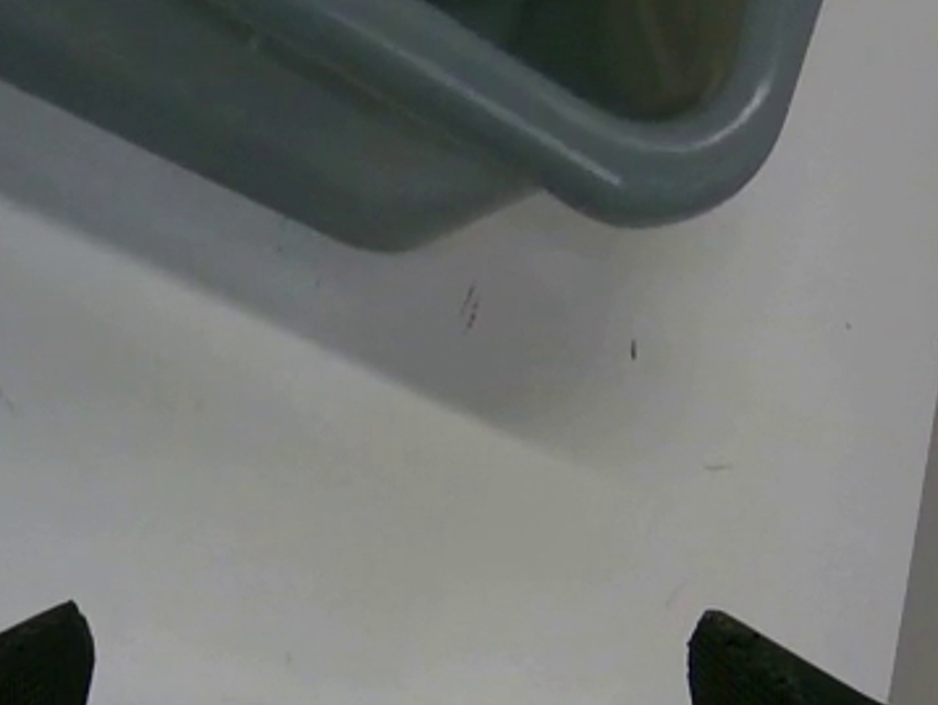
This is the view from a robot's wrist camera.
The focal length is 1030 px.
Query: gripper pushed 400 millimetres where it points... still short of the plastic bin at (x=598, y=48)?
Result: No
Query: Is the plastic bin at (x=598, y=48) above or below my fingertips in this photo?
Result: Above
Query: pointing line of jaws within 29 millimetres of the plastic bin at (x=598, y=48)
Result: No
